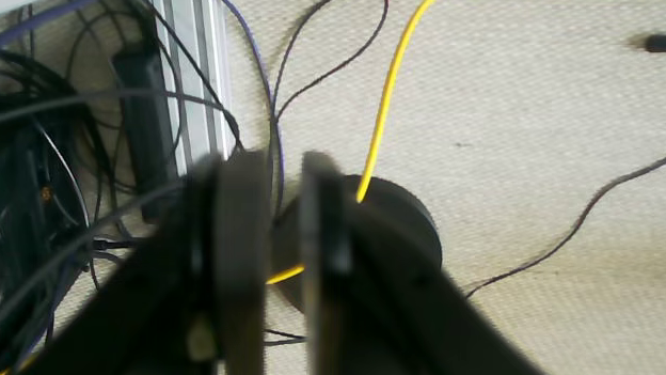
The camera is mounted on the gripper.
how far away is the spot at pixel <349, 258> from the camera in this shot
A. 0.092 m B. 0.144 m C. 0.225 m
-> A
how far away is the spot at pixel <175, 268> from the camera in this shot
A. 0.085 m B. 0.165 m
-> A
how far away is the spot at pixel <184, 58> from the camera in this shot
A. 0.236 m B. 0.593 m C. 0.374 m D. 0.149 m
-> B
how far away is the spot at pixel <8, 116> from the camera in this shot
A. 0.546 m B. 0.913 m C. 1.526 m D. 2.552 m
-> A
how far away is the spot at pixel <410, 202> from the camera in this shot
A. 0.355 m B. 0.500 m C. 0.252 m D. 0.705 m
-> D
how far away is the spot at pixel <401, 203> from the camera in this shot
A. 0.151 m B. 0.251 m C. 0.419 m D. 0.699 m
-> D
